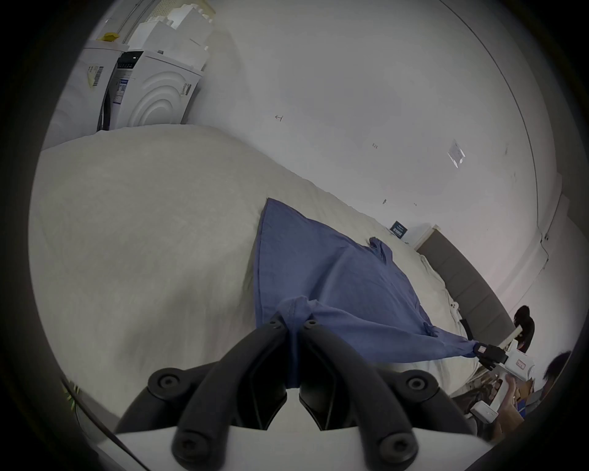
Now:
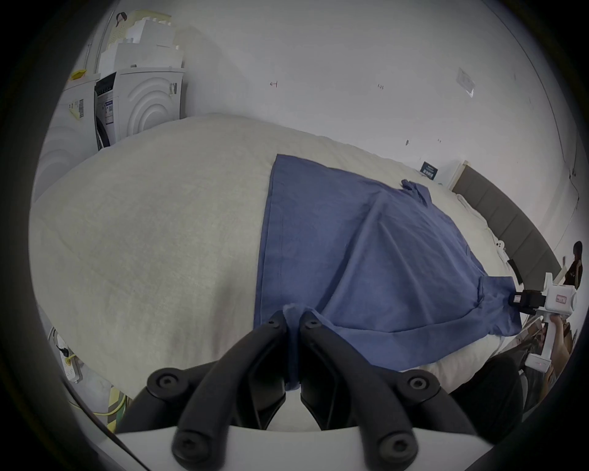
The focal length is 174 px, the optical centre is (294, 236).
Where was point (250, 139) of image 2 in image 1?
[243, 173]
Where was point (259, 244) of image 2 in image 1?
[241, 299]
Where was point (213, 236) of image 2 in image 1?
[201, 284]
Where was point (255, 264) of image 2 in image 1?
[237, 317]
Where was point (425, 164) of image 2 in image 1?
[396, 223]
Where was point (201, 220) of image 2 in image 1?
[190, 263]
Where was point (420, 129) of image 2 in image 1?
[399, 191]
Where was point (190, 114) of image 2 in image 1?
[192, 121]
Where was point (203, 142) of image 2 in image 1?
[199, 165]
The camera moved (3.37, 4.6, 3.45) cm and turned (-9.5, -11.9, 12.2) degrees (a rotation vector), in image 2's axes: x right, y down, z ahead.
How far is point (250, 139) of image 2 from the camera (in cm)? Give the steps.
In image 1: (243, 173)
Lens distortion: too large to triangulate
Depth by eye: about 49.9 cm
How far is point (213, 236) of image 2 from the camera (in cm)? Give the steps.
In image 1: (201, 284)
Lens distortion: too large to triangulate
Depth by eye: about 19.7 cm
